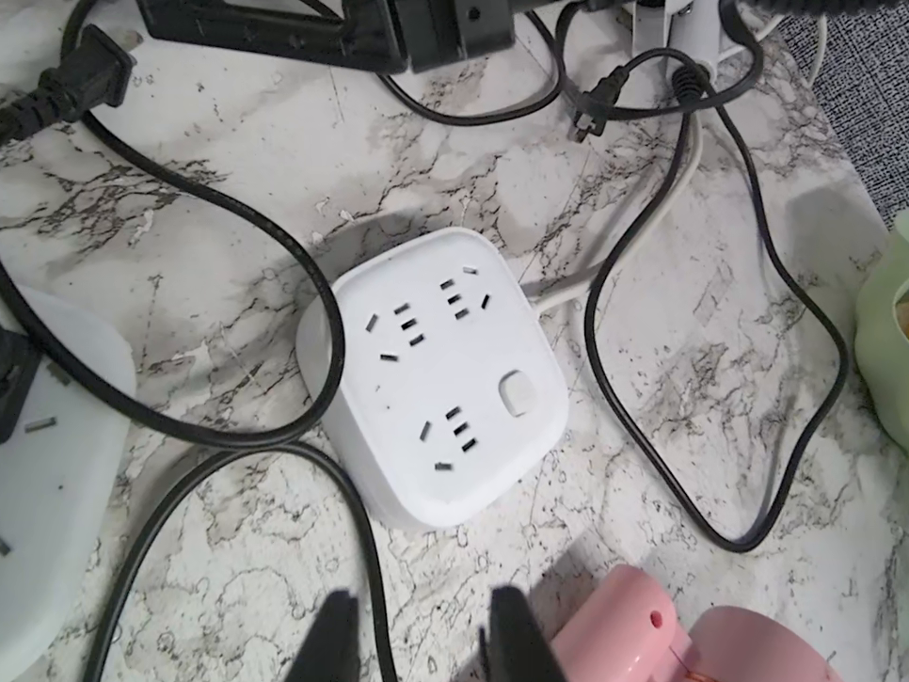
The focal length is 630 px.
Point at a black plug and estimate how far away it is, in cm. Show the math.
Position in the image: (89, 77)
Edge pixels: (28, 138), (120, 48)
Apparent span = √((120 - 28)² + (138 - 48)²) = 129 px
True span ≈ 4.2 cm
Depth = focal length × true span / apparent span = 630 × 4.2 / 129 = 20.5 cm
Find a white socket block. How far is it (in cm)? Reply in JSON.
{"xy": [447, 415], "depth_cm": 23.2}
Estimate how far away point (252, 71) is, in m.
0.273
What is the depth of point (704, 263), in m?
0.394
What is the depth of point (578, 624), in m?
0.246
